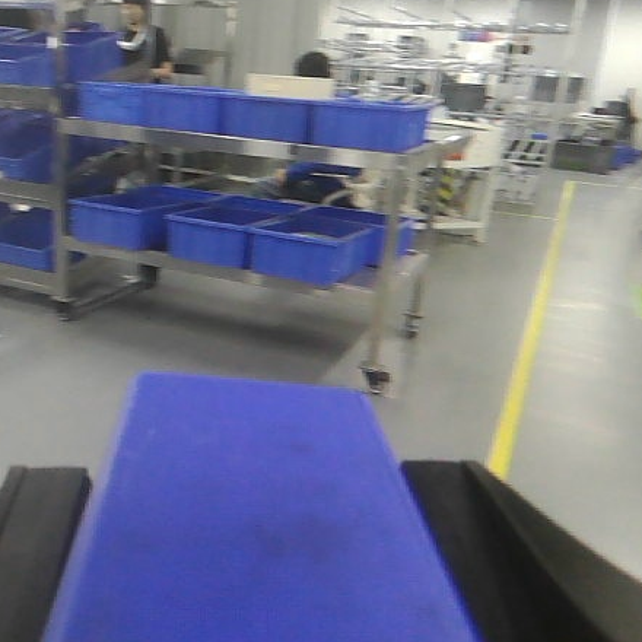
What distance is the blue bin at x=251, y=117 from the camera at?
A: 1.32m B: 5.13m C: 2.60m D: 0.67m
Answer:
C
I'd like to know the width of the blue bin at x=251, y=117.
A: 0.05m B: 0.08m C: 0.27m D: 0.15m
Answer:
D
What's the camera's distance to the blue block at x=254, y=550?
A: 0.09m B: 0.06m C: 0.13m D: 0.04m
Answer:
A
